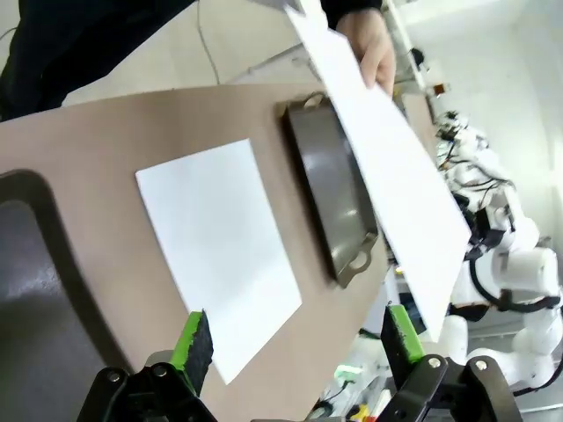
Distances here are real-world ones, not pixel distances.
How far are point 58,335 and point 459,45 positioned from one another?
4.733 meters

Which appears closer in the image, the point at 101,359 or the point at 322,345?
the point at 101,359

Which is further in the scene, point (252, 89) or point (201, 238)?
point (252, 89)

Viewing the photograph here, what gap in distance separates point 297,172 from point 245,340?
12.80 inches

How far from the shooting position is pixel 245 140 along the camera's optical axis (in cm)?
48.9

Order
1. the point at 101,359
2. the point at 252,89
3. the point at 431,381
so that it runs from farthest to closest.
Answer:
the point at 252,89, the point at 101,359, the point at 431,381

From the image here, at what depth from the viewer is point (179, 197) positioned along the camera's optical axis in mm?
376

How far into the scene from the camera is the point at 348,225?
752 millimetres

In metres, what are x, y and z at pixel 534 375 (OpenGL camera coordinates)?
(0.743, -0.450, -0.653)

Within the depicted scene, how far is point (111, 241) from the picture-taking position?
0.295m

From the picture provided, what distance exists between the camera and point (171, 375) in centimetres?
8.9

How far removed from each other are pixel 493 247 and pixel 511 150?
4.132 meters

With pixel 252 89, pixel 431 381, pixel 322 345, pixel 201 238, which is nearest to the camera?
pixel 431 381

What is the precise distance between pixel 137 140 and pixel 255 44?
211.9cm

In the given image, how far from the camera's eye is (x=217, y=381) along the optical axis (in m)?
0.381

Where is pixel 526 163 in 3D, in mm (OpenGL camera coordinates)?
(3385, 848, -3482)

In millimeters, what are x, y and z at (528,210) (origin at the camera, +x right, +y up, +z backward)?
(3575, 205, -3696)

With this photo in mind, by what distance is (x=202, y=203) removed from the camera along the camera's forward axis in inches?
15.90

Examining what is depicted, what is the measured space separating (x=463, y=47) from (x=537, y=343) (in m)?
4.149

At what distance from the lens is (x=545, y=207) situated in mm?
3522

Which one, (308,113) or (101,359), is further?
(308,113)

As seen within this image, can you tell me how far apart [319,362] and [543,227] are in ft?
16.051

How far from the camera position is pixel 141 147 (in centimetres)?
33.6
